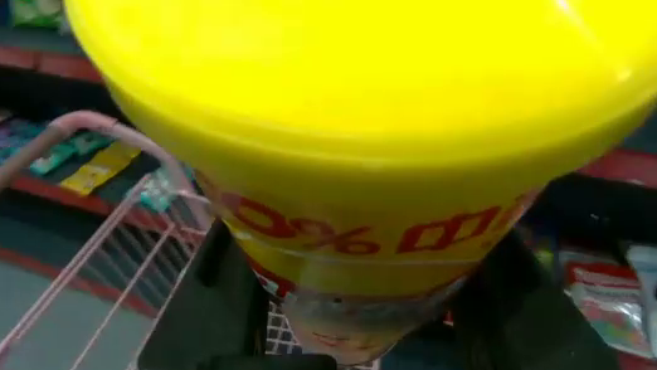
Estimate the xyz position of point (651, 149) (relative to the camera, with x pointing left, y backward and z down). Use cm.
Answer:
(-42.5, -53.6, -4.7)

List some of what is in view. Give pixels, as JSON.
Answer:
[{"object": "yellow-lidded can", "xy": [387, 48]}]

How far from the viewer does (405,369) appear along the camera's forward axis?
1.083 metres

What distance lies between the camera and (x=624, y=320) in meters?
0.781

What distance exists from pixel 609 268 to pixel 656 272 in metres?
0.089

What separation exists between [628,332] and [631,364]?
0.057 metres

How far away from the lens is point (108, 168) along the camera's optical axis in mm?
1028

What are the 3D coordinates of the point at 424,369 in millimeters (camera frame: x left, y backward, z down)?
(-259, -1090, 493)

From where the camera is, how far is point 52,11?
0.825m

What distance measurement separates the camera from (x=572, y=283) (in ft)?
2.677

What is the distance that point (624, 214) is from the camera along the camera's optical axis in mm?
930

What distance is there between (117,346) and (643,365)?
118.3 centimetres

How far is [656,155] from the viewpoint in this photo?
1.728 ft

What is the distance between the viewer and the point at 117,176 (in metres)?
1.025

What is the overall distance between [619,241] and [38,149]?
1.125 metres
